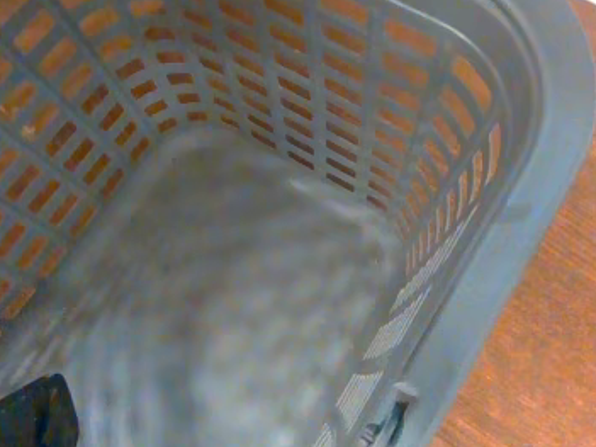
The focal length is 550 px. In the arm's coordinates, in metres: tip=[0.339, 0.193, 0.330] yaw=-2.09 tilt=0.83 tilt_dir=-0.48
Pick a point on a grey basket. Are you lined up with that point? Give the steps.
Grey basket: pixel (48, 33)
Where the gripper would land, going straight down: (354, 410)
Error right in the picture ≈ -0.194 m
Error up in the picture ≈ 0.216 m
Picture right, in the arm's axes = (cos(yaw), sin(yaw)) = (cos(-2.09), sin(-2.09)) = (-0.496, -0.868)
Picture up, in the arm's axes = (-sin(yaw), cos(yaw)) = (0.868, -0.496)
Move = error right * picture right + error up * picture up = -0.194 * (-0.496, -0.868) + 0.216 * (0.868, -0.496) = (0.284, 0.061) m
New position = tip + move = (0.339, 0.193) + (0.284, 0.061) = (0.623, 0.254) m
Length of the move = sqrt(0.284^2 + 0.061^2) = 0.290 m
Lined up (within 0.02 m)? 0.290 >= 0.02, so no
